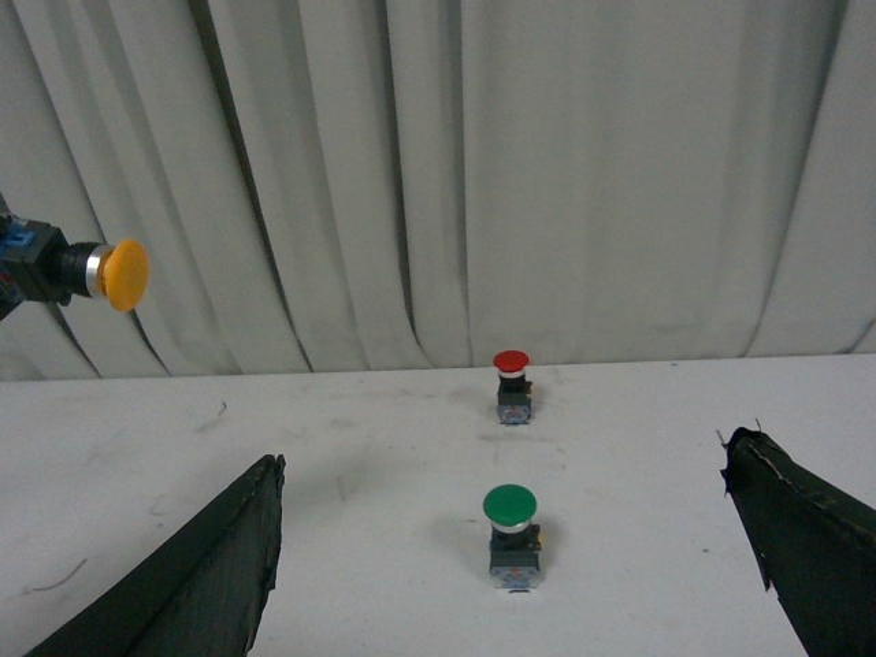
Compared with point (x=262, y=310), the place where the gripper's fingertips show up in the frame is lower.
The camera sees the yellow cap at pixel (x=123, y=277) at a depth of 29 centimeters.
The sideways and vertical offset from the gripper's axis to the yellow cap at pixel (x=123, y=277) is 18 centimeters left and 5 centimeters down.
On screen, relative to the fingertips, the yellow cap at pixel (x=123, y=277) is higher.
